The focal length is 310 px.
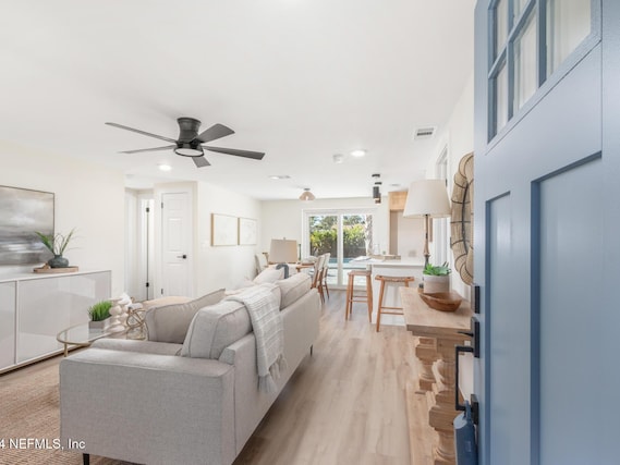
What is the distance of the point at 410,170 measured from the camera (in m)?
4.34

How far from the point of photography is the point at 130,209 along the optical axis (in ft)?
19.8

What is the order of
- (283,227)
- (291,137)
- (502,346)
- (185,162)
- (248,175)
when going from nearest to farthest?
(502,346), (291,137), (185,162), (248,175), (283,227)

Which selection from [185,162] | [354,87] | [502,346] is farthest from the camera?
[185,162]

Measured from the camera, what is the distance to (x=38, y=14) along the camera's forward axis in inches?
55.7

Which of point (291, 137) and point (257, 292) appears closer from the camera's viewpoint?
point (257, 292)

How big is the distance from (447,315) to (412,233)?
520 centimetres

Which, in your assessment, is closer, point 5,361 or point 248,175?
point 5,361

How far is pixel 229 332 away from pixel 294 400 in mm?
1106

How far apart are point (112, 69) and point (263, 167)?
2446mm

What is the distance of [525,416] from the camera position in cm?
56

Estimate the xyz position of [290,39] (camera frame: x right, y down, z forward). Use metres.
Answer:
(-0.10, -0.99, 1.57)

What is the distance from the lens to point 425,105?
7.54 ft

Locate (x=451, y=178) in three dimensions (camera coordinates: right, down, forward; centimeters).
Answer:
(112, -43, 239)

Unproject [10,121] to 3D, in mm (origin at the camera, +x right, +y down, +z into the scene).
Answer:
(-2533, -940, 2617)

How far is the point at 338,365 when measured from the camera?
299cm

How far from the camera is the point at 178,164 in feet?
13.6

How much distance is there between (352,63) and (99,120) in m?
2.19

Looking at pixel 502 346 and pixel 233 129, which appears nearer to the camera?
pixel 502 346

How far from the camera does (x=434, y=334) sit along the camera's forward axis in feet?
4.51

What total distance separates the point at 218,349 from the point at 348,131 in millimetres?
2156

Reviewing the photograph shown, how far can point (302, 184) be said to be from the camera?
5530 mm

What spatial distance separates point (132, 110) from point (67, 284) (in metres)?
2.12
